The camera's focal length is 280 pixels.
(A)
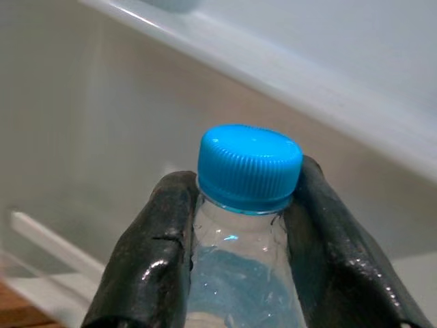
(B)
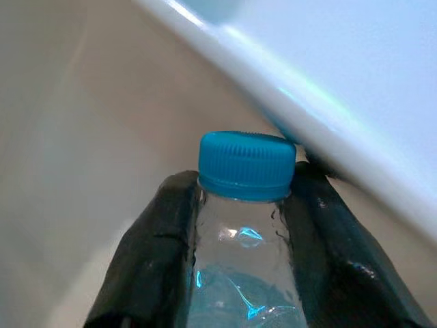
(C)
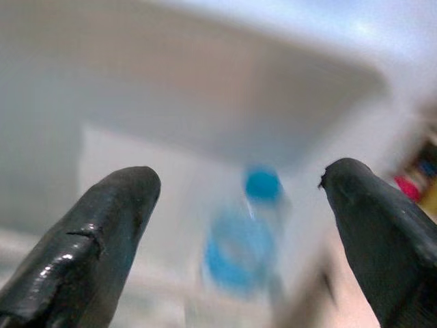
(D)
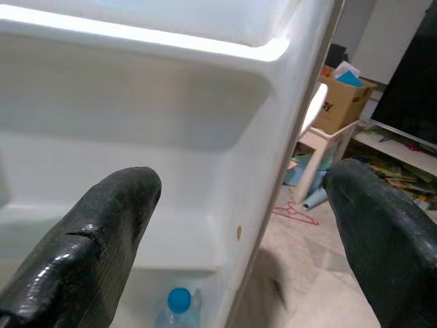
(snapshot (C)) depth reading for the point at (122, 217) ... 7.0 cm
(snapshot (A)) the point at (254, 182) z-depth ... 6.9 cm
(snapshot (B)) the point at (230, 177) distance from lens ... 7.3 cm
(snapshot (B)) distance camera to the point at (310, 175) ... 8.0 cm
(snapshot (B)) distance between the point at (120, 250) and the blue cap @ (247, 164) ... 3.7 cm
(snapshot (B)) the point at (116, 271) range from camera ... 5.9 cm
